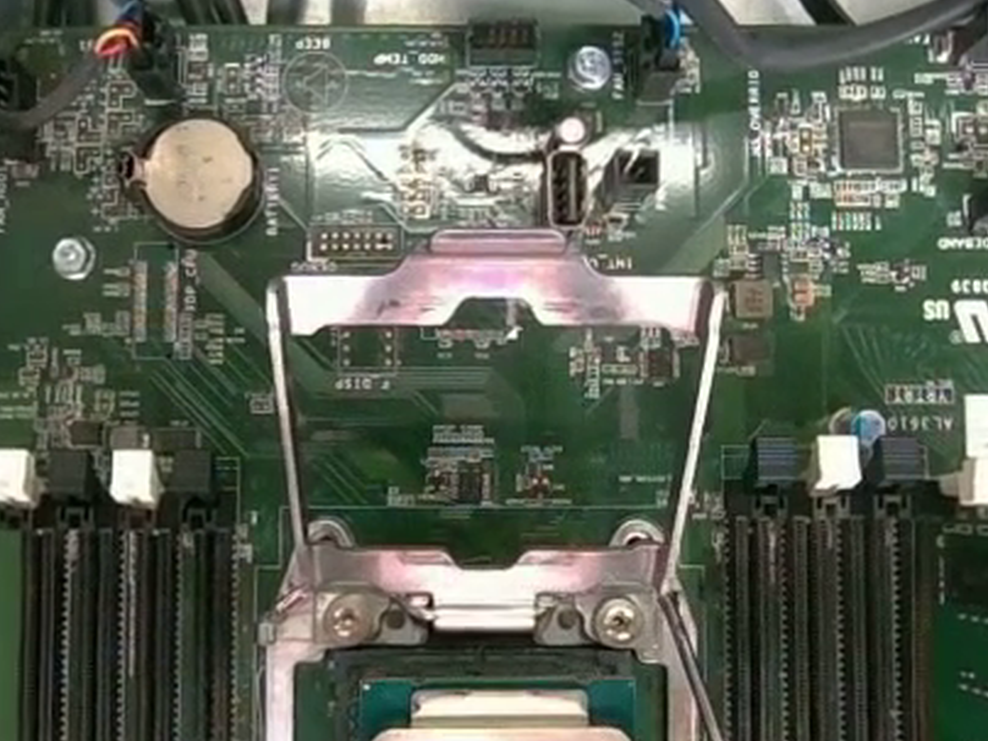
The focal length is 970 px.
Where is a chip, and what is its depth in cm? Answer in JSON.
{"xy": [866, 130], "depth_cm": 17.8}
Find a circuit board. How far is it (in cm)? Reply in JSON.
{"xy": [947, 248], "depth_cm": 17.7}
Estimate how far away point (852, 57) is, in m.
0.17
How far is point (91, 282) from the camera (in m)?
0.18
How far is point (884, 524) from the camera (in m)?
0.17
